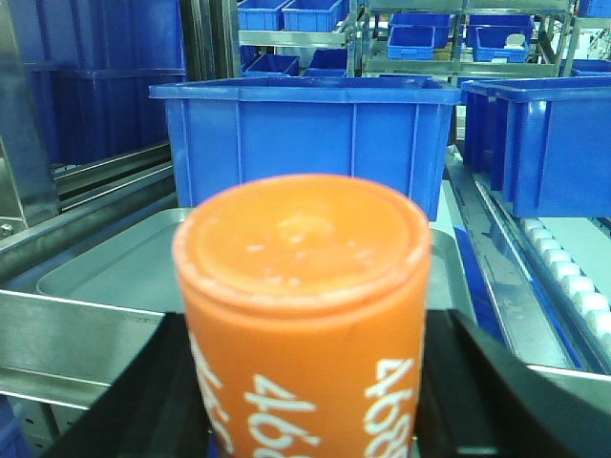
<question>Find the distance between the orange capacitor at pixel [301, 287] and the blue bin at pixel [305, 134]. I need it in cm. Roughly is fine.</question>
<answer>49</answer>
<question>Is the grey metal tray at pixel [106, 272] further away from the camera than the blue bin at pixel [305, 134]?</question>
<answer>no</answer>
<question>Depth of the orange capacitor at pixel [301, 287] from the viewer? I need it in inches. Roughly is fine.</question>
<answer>3</answer>
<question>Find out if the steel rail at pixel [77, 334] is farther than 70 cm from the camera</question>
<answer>no</answer>
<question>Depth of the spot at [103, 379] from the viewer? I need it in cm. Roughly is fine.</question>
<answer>37</answer>
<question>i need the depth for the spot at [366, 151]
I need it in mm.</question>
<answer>545</answer>
